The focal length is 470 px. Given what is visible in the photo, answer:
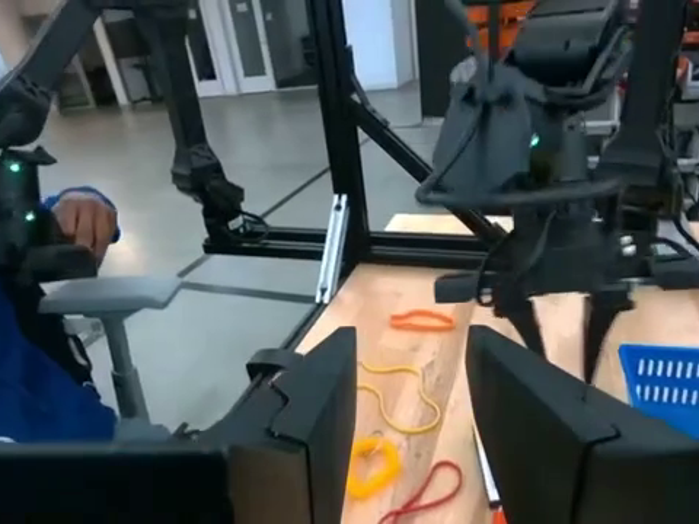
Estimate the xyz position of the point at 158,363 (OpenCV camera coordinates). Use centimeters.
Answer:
(-77.8, 41.3, 194.3)

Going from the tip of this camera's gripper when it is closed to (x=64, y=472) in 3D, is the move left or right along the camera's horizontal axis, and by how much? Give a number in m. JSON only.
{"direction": "left", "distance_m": 0.036}

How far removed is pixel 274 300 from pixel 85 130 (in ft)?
14.666

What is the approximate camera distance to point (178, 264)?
272.8cm

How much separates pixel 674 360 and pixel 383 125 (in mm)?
397

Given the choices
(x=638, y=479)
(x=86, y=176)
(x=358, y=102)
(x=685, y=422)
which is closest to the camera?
(x=638, y=479)

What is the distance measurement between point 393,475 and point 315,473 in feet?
1.127

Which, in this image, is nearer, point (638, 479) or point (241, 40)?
point (638, 479)

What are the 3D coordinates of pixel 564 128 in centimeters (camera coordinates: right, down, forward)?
(13.8, -8.5, 29.7)

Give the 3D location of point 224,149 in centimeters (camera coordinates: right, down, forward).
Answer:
(-120.5, -109.7, 463.7)

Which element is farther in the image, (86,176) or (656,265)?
(86,176)

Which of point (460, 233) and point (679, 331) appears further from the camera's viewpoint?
point (460, 233)

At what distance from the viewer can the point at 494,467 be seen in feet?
0.290

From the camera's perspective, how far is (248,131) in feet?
16.382

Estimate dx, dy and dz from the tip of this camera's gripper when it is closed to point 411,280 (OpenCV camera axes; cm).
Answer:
(7.0, 0.6, 52.9)

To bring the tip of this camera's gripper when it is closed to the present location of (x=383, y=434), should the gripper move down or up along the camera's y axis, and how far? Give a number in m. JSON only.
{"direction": "down", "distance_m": 0.132}

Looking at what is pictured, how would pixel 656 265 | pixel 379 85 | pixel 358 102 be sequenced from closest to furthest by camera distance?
pixel 656 265 < pixel 358 102 < pixel 379 85

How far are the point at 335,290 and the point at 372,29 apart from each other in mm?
5060

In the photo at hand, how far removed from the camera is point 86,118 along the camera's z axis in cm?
575.5

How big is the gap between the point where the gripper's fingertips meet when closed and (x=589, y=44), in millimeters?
277

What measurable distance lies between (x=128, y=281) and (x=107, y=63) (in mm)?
5917

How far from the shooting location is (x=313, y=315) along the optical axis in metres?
0.594

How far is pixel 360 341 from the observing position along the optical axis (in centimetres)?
53.5

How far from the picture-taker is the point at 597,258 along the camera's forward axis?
0.274m

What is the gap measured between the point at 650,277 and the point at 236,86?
19.744ft

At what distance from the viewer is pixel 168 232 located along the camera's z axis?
10.463 ft

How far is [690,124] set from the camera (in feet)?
5.917
